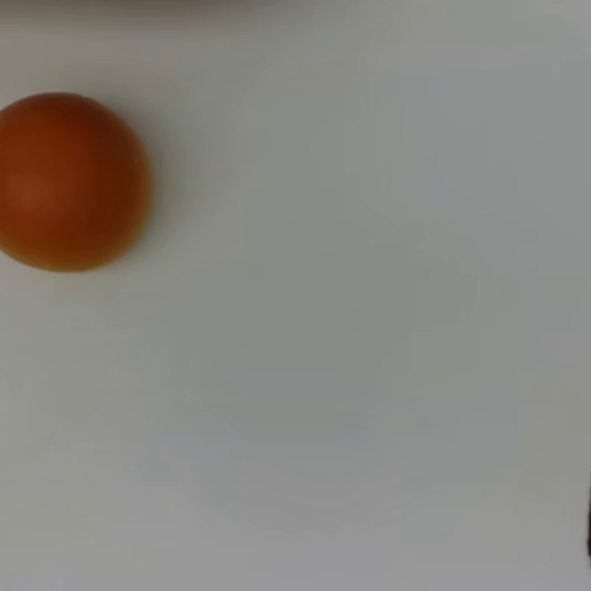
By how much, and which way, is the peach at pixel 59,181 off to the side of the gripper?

For the peach at pixel 59,181: 6.9 cm left.

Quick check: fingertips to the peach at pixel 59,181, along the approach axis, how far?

It's 18.3 cm.

